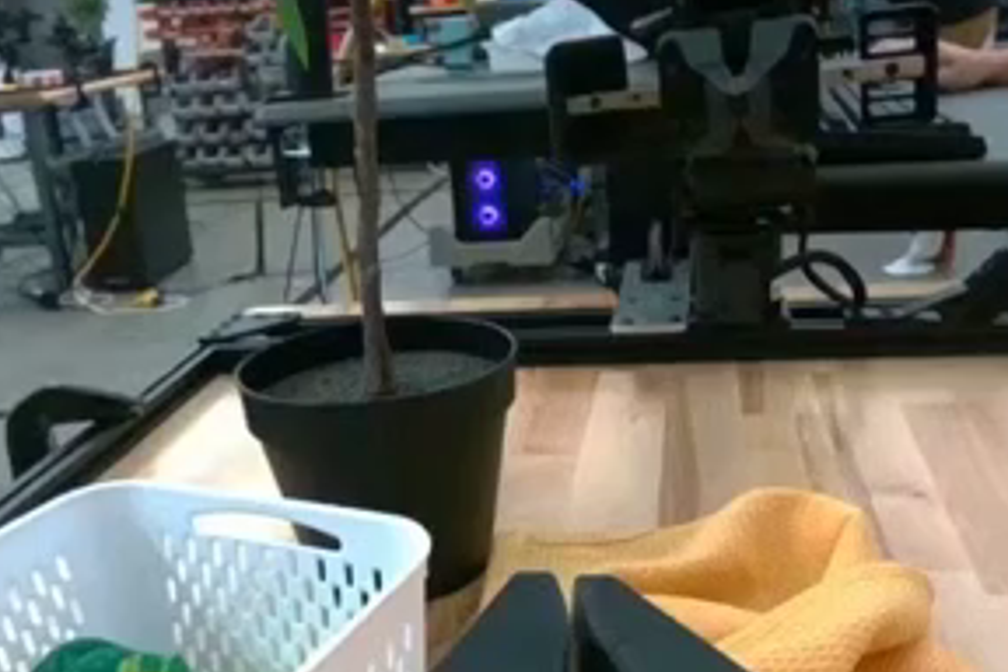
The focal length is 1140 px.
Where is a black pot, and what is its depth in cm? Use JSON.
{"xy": [393, 453], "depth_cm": 47.5}
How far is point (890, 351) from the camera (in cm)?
74.3
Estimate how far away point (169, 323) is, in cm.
383.3
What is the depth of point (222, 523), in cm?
46.1
